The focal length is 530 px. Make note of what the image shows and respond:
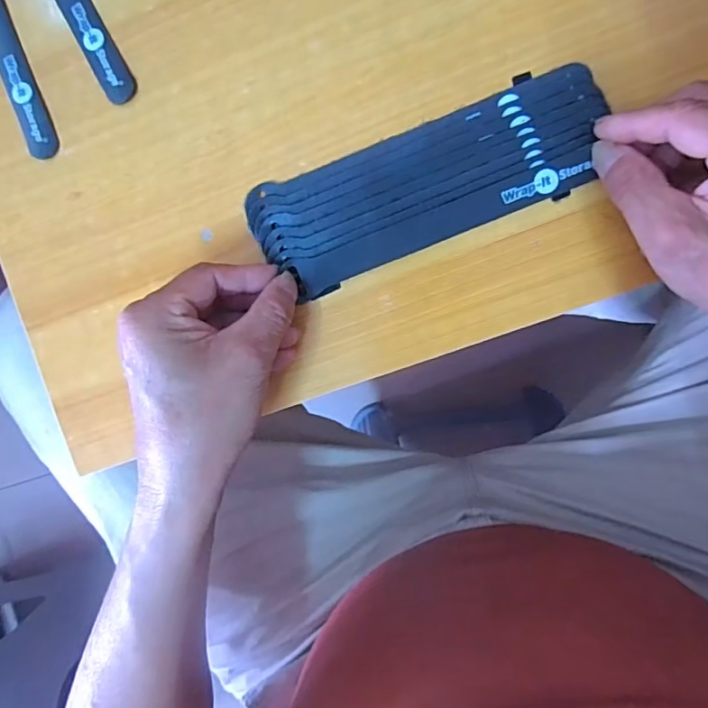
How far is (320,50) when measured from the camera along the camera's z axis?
0.29 m

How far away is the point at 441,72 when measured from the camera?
0.927 feet

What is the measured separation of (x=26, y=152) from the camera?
0.31 m

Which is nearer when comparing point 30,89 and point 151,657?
point 151,657

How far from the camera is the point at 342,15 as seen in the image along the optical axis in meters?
0.28

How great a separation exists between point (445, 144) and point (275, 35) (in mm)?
118

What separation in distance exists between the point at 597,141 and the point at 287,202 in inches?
6.65

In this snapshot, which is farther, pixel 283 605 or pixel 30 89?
pixel 283 605

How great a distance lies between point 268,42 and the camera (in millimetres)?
288

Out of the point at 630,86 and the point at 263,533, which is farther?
the point at 263,533

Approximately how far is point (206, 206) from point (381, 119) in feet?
0.38

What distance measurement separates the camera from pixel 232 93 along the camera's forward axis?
0.29m

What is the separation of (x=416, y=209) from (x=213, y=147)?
0.415ft

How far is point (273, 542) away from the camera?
1.294 feet

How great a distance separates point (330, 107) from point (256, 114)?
1.75 inches

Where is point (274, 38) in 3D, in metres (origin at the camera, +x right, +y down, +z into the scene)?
(-0.046, -0.184, 0.287)

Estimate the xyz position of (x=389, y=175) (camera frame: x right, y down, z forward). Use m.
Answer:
(0.019, -0.102, 0.291)

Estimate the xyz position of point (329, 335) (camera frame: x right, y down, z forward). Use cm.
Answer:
(-1.5, -1.3, 31.3)

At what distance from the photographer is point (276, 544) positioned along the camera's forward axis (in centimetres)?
39.5

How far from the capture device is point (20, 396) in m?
0.38

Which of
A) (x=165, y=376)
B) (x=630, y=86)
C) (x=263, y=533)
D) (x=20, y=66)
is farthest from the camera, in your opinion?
(x=263, y=533)

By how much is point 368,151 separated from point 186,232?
0.12 m

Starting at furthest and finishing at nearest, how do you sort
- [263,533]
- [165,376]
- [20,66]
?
1. [263,533]
2. [20,66]
3. [165,376]
